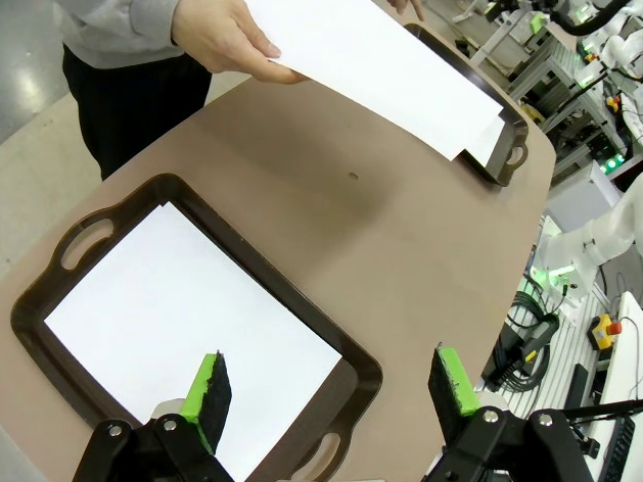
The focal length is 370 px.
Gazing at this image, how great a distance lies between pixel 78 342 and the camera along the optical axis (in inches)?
13.59

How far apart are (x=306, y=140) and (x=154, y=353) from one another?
1.235 feet

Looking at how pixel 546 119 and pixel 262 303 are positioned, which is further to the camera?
pixel 546 119

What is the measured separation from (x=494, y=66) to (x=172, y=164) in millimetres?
2886

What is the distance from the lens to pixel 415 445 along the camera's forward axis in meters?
0.442

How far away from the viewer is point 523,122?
0.777m

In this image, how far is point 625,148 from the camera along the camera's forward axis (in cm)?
163.9

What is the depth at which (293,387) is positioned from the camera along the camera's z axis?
41.6 cm

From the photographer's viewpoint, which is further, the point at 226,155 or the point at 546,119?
the point at 546,119

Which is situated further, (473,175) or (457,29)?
(457,29)

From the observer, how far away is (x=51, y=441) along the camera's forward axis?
0.971 feet

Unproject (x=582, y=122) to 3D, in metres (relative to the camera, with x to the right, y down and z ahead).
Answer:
(1.786, -0.822, 1.992)

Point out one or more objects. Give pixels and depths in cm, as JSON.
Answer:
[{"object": "held sheet", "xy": [372, 58], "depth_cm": 33.0}]

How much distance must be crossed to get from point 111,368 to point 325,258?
30.5 centimetres

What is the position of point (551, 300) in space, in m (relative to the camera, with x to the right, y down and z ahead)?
(0.588, 0.151, 0.809)

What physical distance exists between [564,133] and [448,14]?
5.174 feet

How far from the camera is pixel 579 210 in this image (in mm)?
1868

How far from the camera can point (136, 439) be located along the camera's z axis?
8.5 cm
